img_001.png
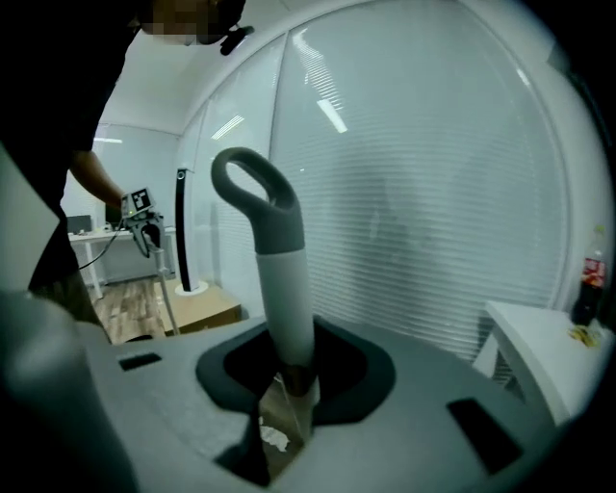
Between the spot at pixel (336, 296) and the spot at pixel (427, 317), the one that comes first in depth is the spot at pixel (427, 317).
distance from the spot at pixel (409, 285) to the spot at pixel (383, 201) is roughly twenty-six centimetres
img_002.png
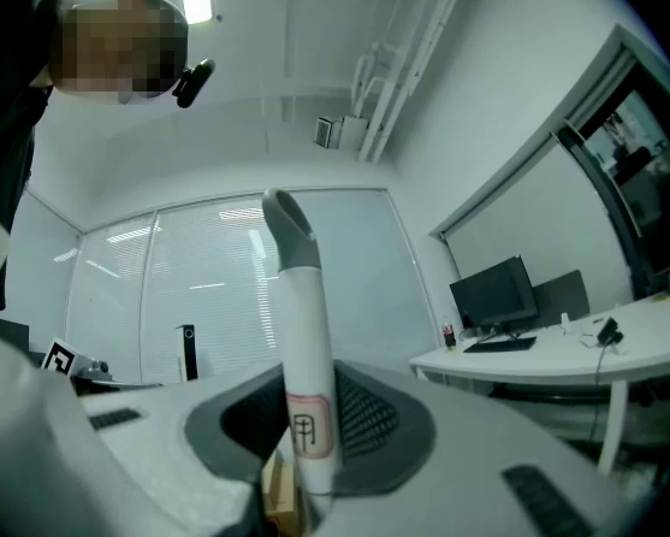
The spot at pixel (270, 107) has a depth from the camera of one hundred seventy-three centimetres.
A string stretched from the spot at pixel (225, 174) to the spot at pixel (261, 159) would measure forty-one centimetres.
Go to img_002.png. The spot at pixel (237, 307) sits one hundred thirteen centimetres from the camera.
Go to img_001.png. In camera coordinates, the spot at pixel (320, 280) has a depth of fifty-three centimetres.
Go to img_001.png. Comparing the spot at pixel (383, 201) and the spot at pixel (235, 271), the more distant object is the spot at pixel (235, 271).
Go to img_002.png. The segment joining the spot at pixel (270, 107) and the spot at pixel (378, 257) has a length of two hundred twenty-two centimetres.
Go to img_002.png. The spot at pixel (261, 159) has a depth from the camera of one hundred sixty-four centimetres.
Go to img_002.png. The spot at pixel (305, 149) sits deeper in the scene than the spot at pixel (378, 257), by thirty-one centimetres.
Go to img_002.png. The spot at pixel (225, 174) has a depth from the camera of one hundred forty-nine centimetres.
